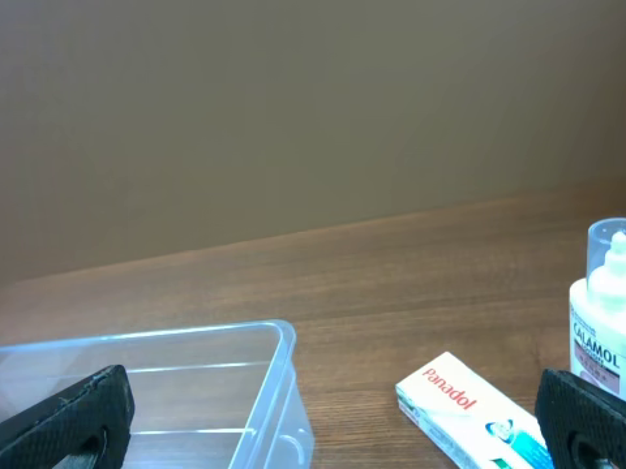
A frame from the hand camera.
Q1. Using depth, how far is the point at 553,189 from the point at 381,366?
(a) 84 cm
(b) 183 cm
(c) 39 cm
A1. (c)

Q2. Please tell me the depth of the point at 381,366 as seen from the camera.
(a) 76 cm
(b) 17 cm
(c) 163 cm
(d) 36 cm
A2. (d)

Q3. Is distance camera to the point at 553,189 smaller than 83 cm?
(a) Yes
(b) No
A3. (a)

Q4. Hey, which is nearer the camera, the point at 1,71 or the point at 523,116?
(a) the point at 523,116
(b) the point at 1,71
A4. (a)

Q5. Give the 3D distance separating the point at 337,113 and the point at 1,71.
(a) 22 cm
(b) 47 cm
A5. (b)

